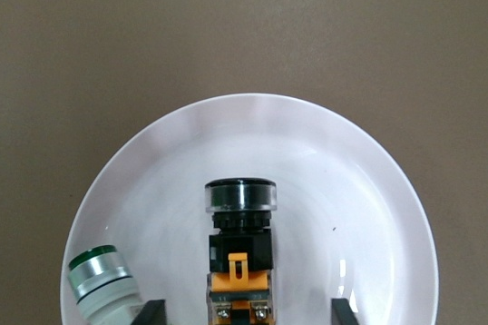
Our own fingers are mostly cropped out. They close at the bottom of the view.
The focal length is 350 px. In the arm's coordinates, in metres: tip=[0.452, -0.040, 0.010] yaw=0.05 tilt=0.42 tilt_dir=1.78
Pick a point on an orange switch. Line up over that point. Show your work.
Orange switch: at (240, 256)
Spot straight below the gripper: (247, 312)
Offset right in the picture ~ -0.001 m
Offset up in the picture ~ 0.025 m
Picture right, in the arm's axes = (cos(yaw), sin(yaw)) = (cos(0.05), sin(0.05)) = (0.999, 0.050)
Picture up, in the arm's axes = (-sin(yaw), cos(yaw)) = (-0.050, 0.999)
Move = offset right * picture right + offset up * picture up = -0.001 * (0.999, 0.050) + 0.025 * (-0.050, 0.999) = (-0.002, 0.025) m
Target = tip + move = (0.452, -0.040) + (-0.002, 0.025) = (0.450, -0.015) m
Length of the move = sqrt((-0.002)**2 + 0.025**2) = 0.025 m
Lined up to begin with (within 0.02 m)? 0.025 >= 0.02, so no
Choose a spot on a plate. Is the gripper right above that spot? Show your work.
Plate: at (359, 201)
Spot straight below the gripper: (247, 312)
Offset right in the picture ~ 0.059 m
Offset up in the picture ~ 0.055 m
Picture right, in the arm's axes = (cos(yaw), sin(yaw)) = (cos(0.05), sin(0.05)) = (0.999, 0.050)
Picture up, in the arm's axes = (-sin(yaw), cos(yaw)) = (-0.050, 0.999)
Move = offset right * picture right + offset up * picture up = 0.059 * (0.999, 0.050) + 0.055 * (-0.050, 0.999) = (0.056, 0.058) m
Target = tip + move = (0.452, -0.040) + (0.056, 0.058) = (0.508, 0.018) m
Length of the move = sqrt(0.056**2 + 0.058**2) = 0.081 m
Lined up (within 0.02 m)? 0.081 >= 0.02, so no
